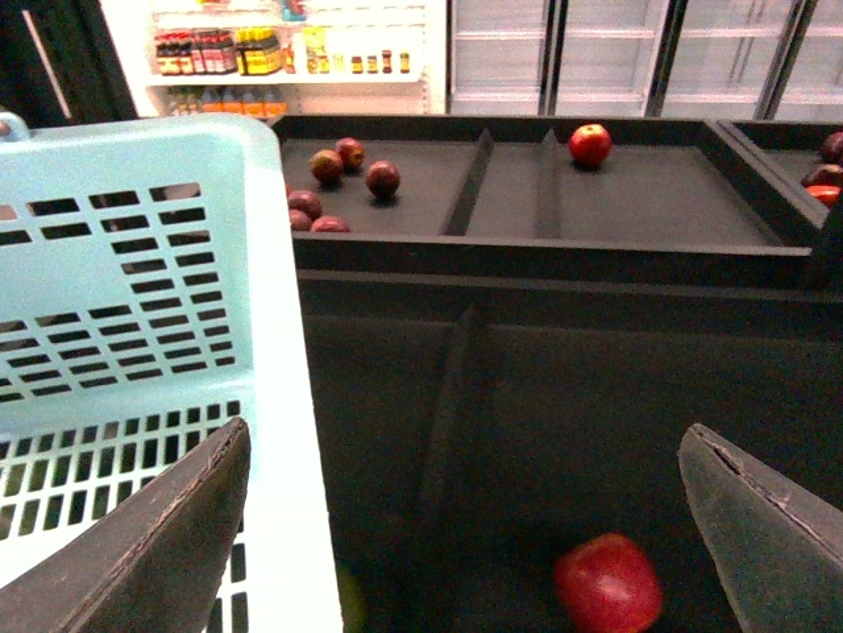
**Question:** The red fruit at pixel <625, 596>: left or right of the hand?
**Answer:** right

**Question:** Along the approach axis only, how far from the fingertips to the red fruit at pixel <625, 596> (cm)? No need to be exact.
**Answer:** 16 cm

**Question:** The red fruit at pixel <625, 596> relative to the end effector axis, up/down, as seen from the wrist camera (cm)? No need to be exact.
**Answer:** 30 cm down

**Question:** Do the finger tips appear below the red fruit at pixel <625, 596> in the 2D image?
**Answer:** no

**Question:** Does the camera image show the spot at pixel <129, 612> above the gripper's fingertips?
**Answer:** no

